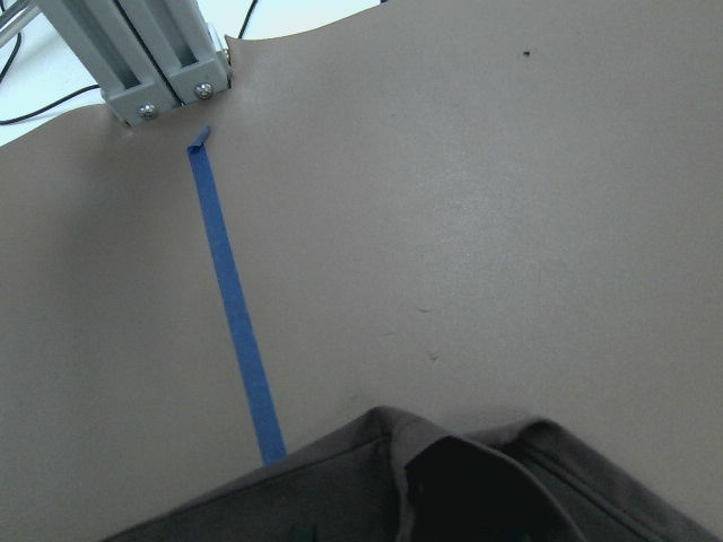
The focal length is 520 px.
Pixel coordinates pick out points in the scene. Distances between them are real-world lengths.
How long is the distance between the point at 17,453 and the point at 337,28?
277 millimetres

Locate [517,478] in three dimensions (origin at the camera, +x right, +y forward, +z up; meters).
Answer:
(0.052, 0.176, -0.070)

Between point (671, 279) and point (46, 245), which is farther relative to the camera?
point (46, 245)

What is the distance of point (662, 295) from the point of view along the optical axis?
21.4cm

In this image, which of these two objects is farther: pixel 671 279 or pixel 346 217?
pixel 346 217

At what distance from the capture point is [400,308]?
0.228 meters

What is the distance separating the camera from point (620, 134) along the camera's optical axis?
0.830 ft

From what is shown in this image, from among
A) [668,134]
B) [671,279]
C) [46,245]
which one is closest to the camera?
[671,279]

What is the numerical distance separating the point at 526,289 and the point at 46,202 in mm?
255

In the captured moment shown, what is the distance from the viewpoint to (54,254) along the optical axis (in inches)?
10.58

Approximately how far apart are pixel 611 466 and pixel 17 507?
23.4cm

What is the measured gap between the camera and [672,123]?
25.2 cm

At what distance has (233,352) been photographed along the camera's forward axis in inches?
9.07

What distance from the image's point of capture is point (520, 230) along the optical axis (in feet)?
0.778

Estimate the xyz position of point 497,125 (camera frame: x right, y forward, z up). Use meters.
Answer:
(0.069, 0.266, 0.073)

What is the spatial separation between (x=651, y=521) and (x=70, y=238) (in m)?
0.287

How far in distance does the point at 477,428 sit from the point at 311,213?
12.6 centimetres

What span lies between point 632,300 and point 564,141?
0.087 meters

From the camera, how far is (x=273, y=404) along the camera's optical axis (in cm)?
21.7

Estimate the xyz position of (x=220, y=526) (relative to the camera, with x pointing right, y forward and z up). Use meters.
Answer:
(-0.053, 0.194, -0.096)

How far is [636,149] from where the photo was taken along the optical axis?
248 mm

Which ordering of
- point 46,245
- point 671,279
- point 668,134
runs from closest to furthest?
point 671,279
point 668,134
point 46,245
